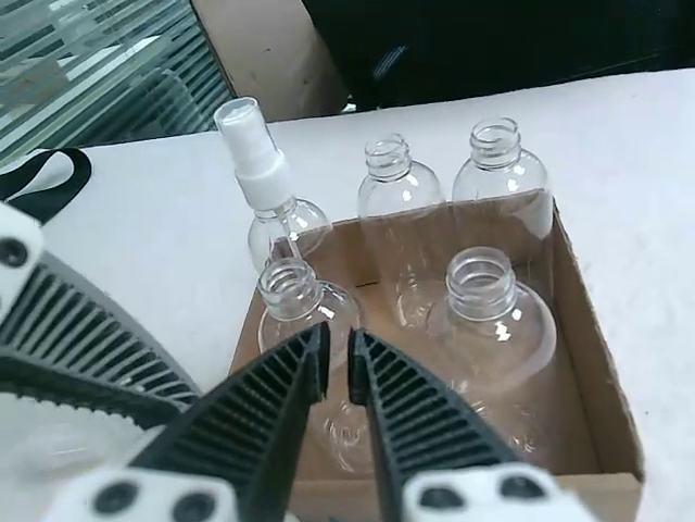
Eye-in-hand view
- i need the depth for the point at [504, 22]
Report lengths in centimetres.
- 58.7 centimetres
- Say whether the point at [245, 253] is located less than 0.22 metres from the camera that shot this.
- no
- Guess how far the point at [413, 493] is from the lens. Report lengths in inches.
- 2.9 inches
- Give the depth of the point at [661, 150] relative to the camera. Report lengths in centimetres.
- 35.9 centimetres
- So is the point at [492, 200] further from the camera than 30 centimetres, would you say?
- no
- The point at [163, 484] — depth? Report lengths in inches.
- 2.8 inches
